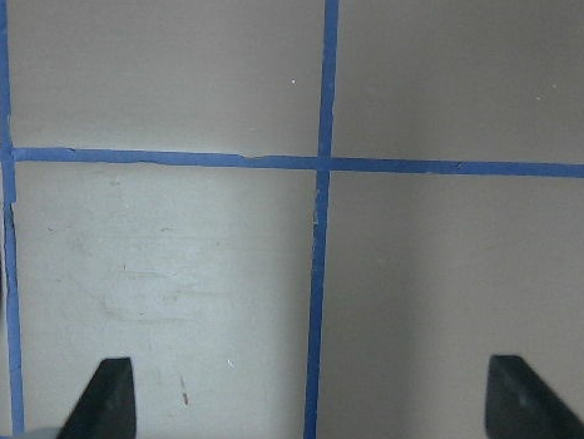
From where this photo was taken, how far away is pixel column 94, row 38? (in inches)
16.6 in
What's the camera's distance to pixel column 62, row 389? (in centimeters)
46.5 cm
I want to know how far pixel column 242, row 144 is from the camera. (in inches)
17.2 in
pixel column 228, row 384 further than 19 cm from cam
yes
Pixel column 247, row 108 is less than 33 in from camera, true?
yes
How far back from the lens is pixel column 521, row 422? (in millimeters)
125 mm
